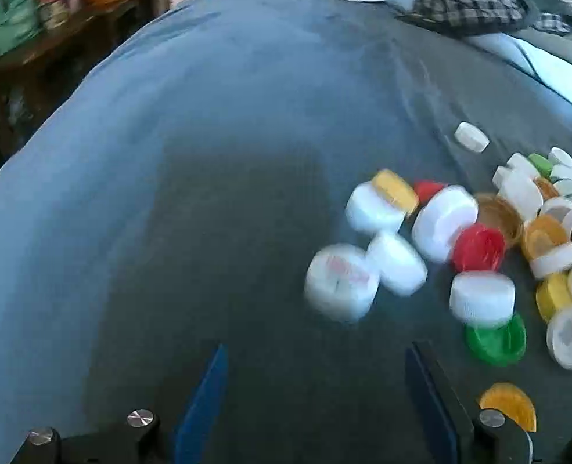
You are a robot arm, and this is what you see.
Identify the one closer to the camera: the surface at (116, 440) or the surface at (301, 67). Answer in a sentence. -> Depth-wise, of the surface at (116, 440) and the surface at (301, 67), the nearer is the surface at (116, 440).
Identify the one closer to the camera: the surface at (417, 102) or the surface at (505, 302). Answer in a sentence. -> Depth-wise, of the surface at (417, 102) and the surface at (505, 302), the nearer is the surface at (505, 302).
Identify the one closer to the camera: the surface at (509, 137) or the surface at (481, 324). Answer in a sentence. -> Depth-wise, of the surface at (509, 137) and the surface at (481, 324), the nearer is the surface at (481, 324).
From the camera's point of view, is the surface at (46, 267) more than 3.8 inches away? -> Yes
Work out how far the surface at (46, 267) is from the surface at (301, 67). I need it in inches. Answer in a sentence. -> The distance from the surface at (46, 267) to the surface at (301, 67) is 11.2 inches.
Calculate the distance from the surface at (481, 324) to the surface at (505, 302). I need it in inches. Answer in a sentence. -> The surface at (481, 324) and the surface at (505, 302) sit about 0.6 inches from each other.
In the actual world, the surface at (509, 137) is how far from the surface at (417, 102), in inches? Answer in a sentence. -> The segment joining the surface at (509, 137) and the surface at (417, 102) has a length of 3.9 inches.
